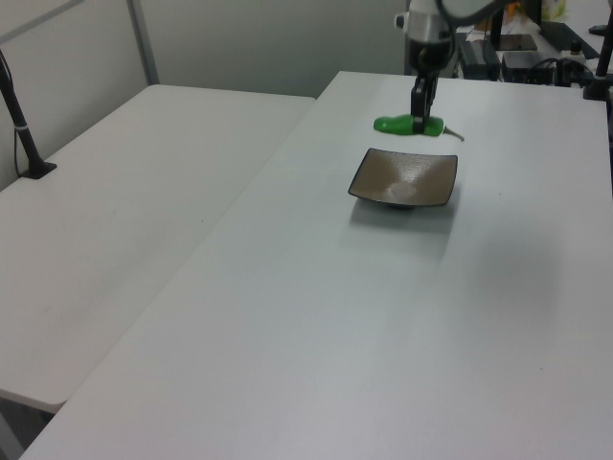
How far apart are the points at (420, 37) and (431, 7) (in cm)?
5.6
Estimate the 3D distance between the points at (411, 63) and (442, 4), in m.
0.18
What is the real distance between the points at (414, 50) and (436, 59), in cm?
4.5
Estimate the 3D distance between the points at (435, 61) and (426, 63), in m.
0.02
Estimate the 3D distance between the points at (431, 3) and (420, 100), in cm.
17.3
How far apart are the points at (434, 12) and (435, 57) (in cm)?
8.1
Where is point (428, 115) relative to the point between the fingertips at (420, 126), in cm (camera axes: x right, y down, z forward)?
1.6, -2.2, 0.4
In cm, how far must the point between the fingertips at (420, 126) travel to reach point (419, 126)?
3.4
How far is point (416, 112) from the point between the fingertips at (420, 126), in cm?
7.0
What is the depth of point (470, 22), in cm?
93.2
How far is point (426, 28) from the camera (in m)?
1.05
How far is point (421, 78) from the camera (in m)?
1.10
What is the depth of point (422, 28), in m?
1.05
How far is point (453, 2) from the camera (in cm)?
91.6
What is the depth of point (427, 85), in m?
1.11
